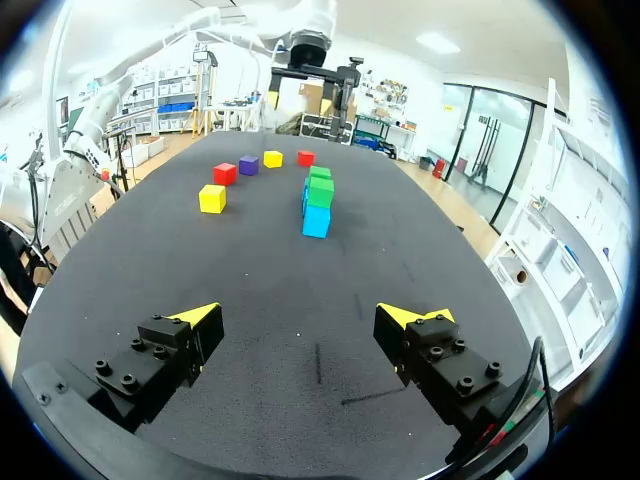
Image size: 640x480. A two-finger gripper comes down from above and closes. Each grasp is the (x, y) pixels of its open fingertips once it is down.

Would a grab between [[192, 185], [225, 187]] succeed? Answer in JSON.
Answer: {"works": false, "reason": "misses"}

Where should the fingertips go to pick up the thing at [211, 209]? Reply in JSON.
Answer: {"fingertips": [[196, 202], [230, 205]]}

